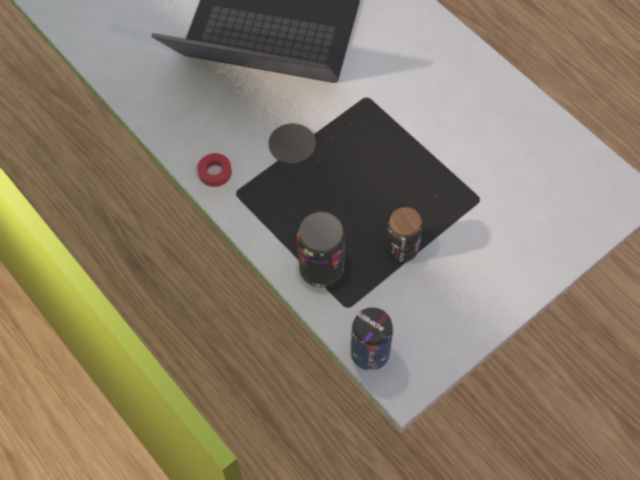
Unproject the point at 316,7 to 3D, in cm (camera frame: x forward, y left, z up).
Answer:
(206.9, 0.7, 49.0)

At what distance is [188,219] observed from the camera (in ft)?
8.660

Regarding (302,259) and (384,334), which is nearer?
(384,334)

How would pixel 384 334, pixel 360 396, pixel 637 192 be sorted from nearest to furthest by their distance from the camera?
pixel 384 334 → pixel 637 192 → pixel 360 396

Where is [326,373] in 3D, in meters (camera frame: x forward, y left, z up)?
(2.432, -0.016, -0.331)

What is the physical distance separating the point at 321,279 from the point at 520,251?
376 millimetres

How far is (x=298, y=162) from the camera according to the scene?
1.899 meters

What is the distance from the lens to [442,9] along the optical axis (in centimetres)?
207.9

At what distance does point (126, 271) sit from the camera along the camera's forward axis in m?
2.568

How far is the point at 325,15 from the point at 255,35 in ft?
0.507

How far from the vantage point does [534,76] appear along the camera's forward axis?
9.364 ft

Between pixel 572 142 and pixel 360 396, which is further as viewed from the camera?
pixel 360 396

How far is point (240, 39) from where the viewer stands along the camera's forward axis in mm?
2030

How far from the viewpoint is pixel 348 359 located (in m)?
1.712

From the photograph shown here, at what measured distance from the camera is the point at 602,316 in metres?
2.498

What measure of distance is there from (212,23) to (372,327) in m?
0.806

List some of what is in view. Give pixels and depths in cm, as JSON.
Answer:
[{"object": "jar", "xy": [371, 338], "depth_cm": 159.3}]

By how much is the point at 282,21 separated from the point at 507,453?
3.718 feet
